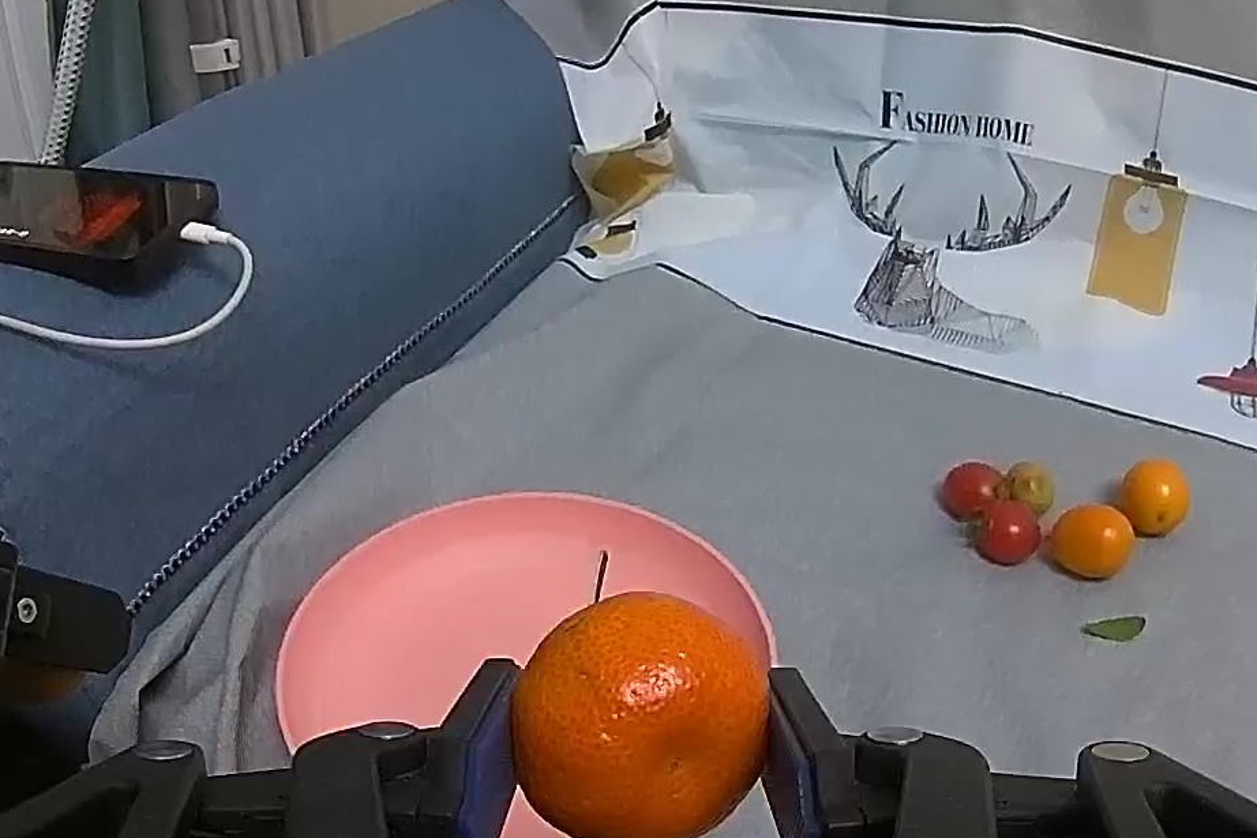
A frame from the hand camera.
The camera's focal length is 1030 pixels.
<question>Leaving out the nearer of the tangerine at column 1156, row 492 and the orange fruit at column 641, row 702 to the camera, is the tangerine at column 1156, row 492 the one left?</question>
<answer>yes</answer>
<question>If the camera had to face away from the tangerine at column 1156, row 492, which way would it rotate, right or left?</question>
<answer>left</answer>
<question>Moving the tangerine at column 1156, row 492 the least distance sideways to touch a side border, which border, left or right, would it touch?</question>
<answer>right</answer>
